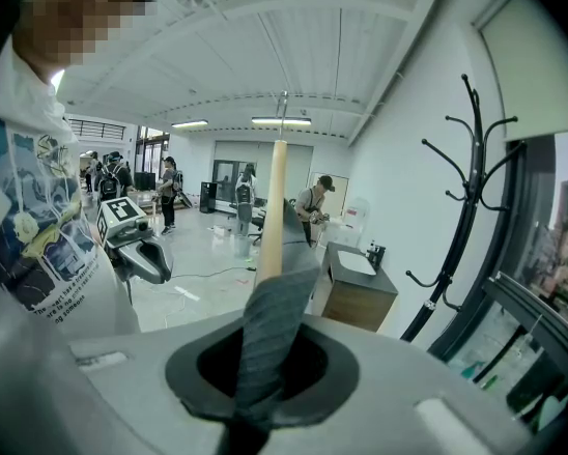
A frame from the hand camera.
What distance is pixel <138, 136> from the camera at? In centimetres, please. Roughly 353.1 cm
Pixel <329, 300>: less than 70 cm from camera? No
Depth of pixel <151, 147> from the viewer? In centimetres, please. Roughly 382.7 cm
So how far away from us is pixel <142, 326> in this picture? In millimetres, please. Roughly 875 mm
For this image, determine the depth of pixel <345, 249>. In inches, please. Roughly 61.2 in
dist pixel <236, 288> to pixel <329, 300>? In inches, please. Roughly 45.0 in
